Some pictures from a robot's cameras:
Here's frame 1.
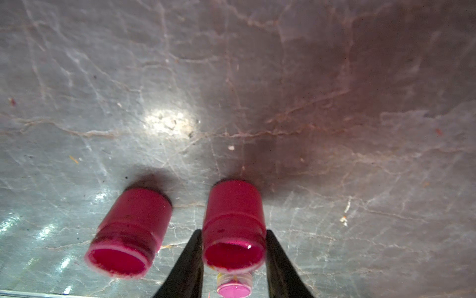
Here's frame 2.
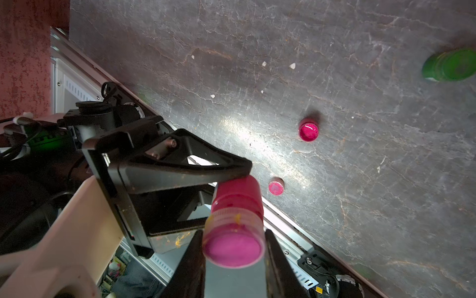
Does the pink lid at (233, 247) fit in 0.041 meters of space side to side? Yes.
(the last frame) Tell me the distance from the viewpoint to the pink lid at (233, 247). Roughly 0.082 meters.
